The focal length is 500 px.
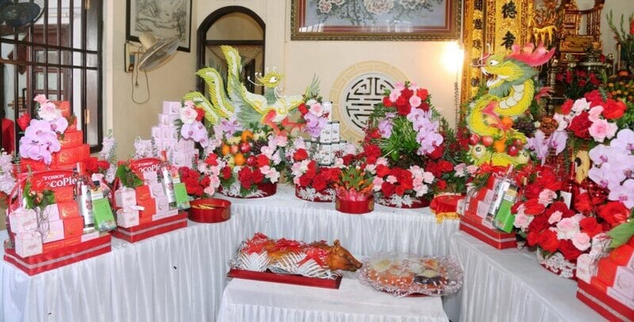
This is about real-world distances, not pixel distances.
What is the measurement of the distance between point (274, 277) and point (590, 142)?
151 cm

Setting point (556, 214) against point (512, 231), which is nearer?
point (556, 214)

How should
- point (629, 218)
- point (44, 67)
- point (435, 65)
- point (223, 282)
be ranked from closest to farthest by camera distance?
point (629, 218) < point (223, 282) < point (44, 67) < point (435, 65)

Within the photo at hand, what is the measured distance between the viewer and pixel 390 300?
2293 mm

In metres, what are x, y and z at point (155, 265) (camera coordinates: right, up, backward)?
(-0.76, -0.49, -2.37)

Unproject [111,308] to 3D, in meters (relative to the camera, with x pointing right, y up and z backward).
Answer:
(-0.88, -0.63, -2.16)

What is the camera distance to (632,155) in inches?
62.0

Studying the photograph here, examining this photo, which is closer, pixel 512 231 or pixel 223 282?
pixel 512 231

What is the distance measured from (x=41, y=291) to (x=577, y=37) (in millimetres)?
5130

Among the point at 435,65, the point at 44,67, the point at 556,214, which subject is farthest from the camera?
the point at 435,65

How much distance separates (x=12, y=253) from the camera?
1.94 m

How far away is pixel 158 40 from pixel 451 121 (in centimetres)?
309

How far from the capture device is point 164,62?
4922mm

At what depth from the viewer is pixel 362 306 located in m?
2.29

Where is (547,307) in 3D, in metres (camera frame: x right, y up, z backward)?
(0.77, -0.49, -1.69)

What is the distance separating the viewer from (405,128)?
2.86m

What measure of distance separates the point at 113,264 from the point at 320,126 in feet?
4.70

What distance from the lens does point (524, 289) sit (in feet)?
6.04

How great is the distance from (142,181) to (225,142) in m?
0.77

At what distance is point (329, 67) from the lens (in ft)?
18.1

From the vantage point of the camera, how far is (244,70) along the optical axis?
621 centimetres

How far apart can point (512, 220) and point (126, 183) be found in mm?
1730
